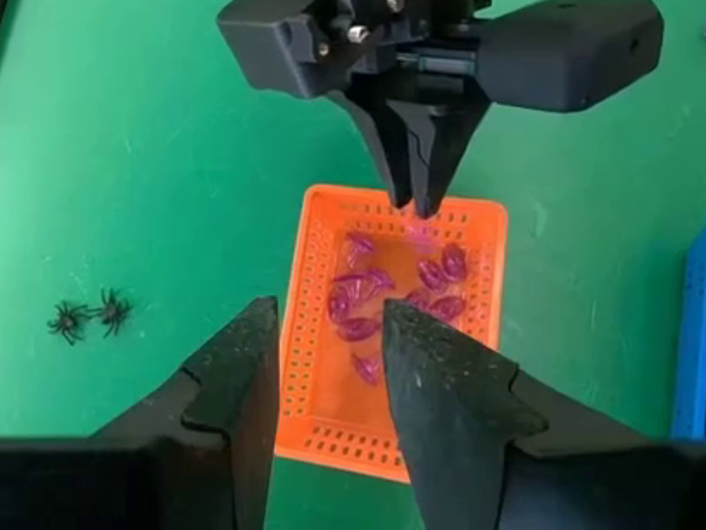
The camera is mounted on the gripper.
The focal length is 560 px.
Q: To get the small black spider at (75,315) over to the orange tray at (335,432), would it have to go right or left in the image? Return JSON.
A: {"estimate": "right"}
Q: Image-space vertical direction needed to move the orange tray at (335,432) onto the small black spider at (75,315): up or down? Return JSON.
A: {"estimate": "up"}
